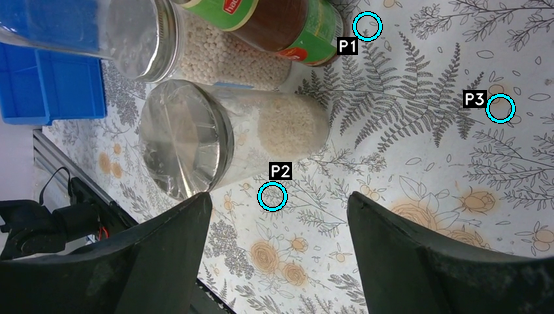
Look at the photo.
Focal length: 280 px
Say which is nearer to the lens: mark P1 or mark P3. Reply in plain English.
That would be mark P3.

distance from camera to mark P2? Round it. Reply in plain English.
Somewhere near 32 cm.

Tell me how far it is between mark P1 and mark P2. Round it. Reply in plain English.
Approximately 19 cm.

